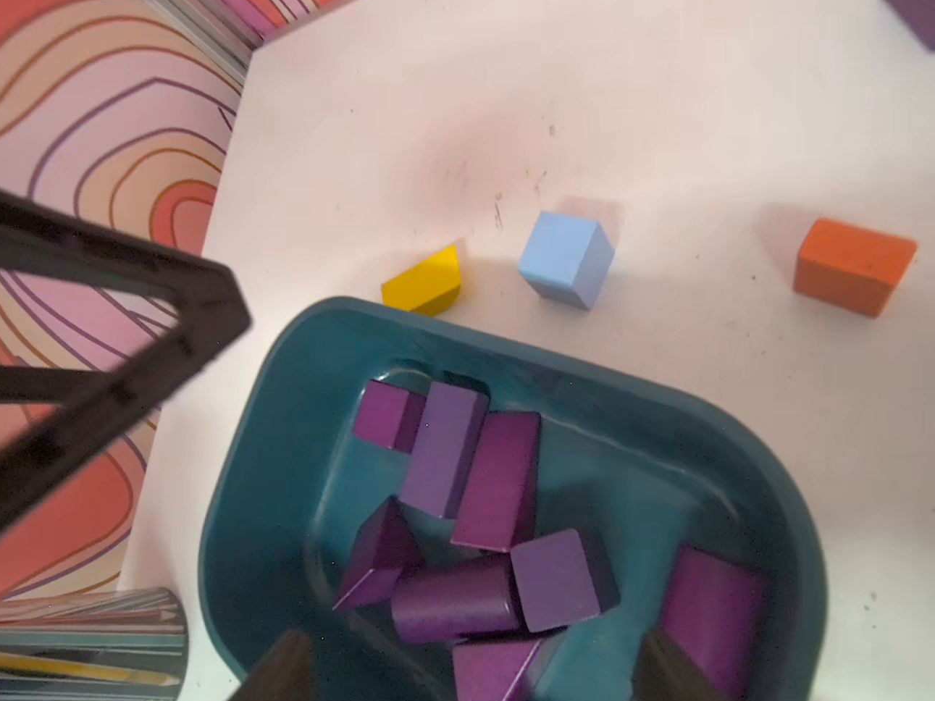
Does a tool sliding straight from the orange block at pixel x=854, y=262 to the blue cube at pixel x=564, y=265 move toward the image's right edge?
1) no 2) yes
1) no
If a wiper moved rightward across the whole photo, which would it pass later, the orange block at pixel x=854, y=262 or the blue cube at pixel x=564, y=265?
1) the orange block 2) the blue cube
1) the orange block
